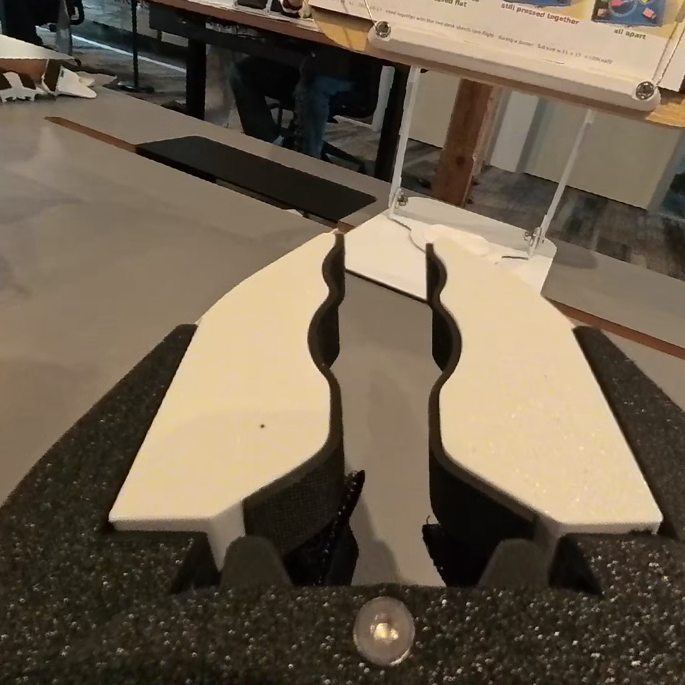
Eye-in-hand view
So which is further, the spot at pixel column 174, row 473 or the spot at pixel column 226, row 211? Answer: spot at pixel column 226, row 211
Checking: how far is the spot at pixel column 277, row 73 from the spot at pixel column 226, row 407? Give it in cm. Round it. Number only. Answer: 233
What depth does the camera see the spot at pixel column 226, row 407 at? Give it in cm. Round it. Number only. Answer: 8
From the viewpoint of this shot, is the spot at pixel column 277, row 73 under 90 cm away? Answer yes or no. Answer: No.
